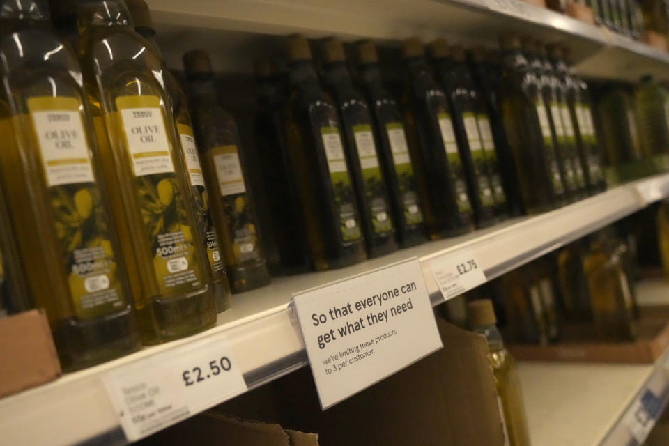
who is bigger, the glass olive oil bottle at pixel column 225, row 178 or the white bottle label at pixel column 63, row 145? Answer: The glass olive oil bottle
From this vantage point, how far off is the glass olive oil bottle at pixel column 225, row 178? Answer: ~816 mm
